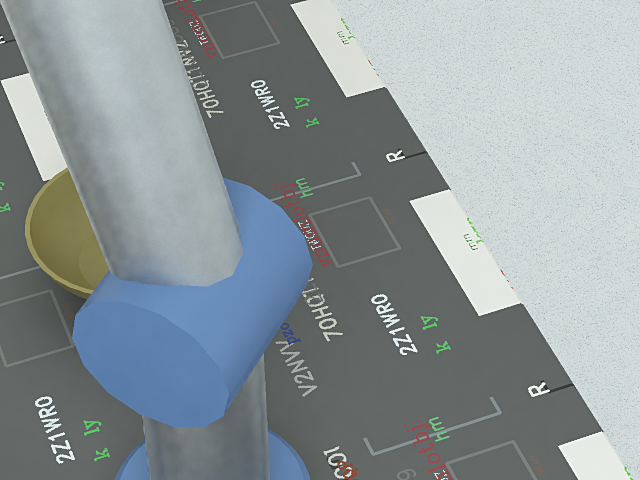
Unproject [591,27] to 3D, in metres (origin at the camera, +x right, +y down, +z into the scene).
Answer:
(0.394, -0.308, 2.806)

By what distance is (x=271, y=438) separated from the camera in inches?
41.81

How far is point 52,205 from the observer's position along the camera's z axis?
3.938 feet

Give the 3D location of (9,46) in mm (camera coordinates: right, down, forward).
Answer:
(-216, -134, 1345)

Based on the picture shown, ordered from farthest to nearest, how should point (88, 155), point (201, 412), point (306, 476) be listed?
point (306, 476) → point (201, 412) → point (88, 155)

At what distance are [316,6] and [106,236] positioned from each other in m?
0.536

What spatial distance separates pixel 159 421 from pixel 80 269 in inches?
11.16

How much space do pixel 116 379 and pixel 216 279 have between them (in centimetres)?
7.6

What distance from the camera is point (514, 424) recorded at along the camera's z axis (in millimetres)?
1111

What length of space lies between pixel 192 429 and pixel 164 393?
0.046 metres

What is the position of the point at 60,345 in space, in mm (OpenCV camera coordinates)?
(-155, 63, 1156)

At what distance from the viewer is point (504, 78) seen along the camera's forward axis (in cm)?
273.2

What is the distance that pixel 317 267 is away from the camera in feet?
3.928

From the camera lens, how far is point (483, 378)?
1.135m

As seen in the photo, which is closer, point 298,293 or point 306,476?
point 298,293

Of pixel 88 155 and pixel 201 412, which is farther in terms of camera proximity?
pixel 201 412

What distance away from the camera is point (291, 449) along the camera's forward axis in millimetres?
1059

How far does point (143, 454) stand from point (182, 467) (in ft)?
0.285

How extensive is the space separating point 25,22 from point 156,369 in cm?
18.8

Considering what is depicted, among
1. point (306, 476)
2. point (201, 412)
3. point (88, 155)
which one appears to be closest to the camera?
point (88, 155)

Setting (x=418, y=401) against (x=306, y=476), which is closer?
(x=306, y=476)

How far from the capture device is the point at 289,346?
3.784 feet

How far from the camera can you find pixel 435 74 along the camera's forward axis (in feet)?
8.989
